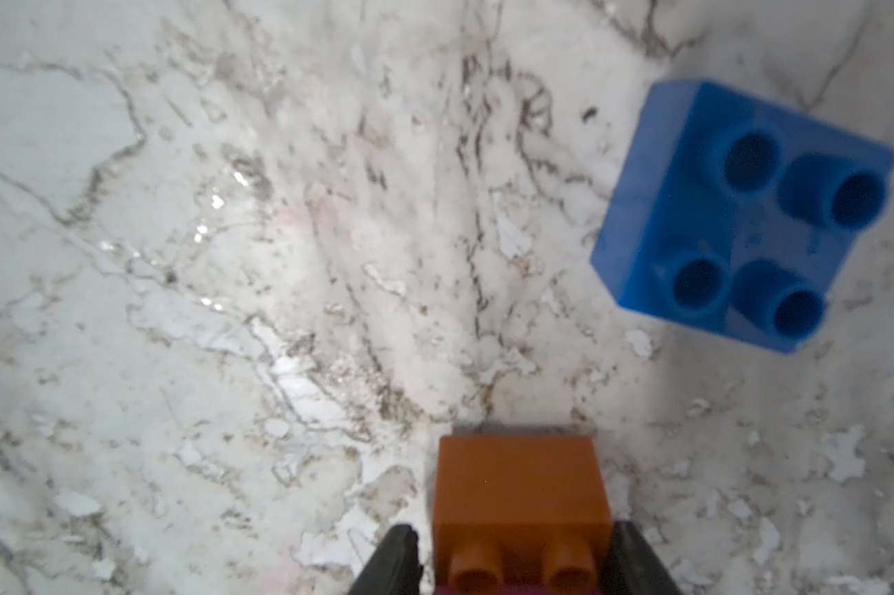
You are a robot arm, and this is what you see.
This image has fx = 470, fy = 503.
**What lateral offset do the fingertips have to make up to be aligned with the orange brick at column 521, row 512 in cm?**
right: 0.3

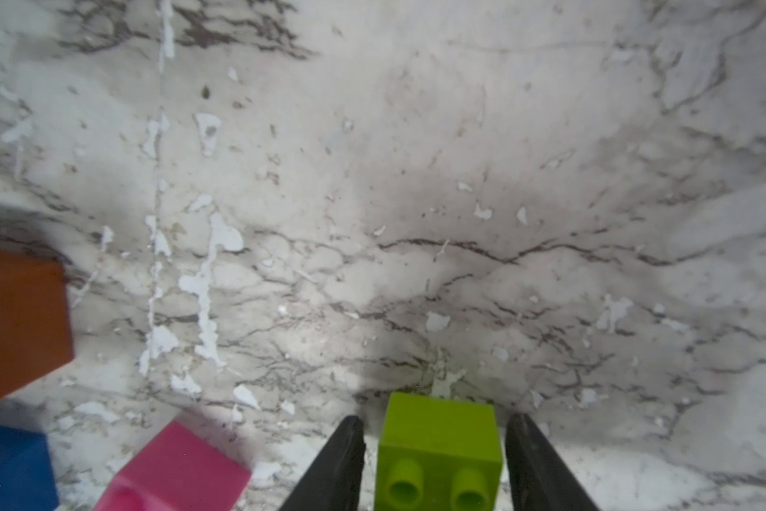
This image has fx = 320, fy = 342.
**What lateral offset do the fingertips have to make up to be aligned with the lime green lego brick at column 439, row 447 in cm?**
right: 0.2

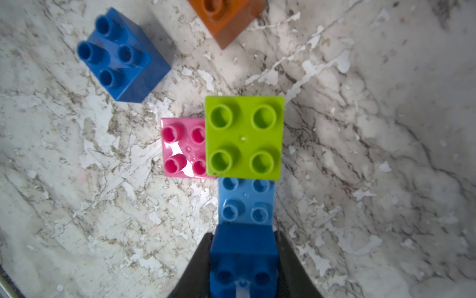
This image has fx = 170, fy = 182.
**What lateral offset do the fingertips have to make up to be aligned with the pink brick at column 182, row 130 in cm?**
left: 3.1

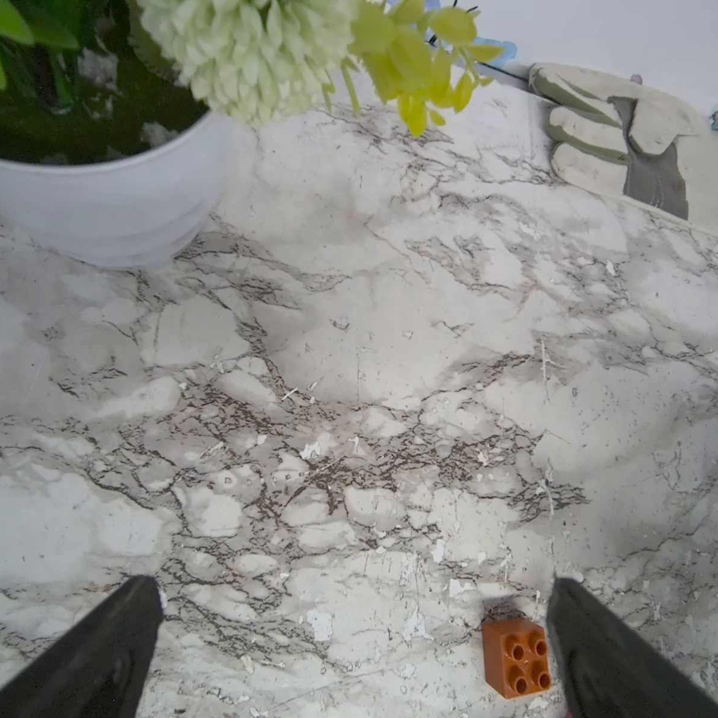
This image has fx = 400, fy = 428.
**What lateral offset do the fingertips have to make up to be aligned with the flower pot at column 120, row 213 in cm?**
left: 8.5

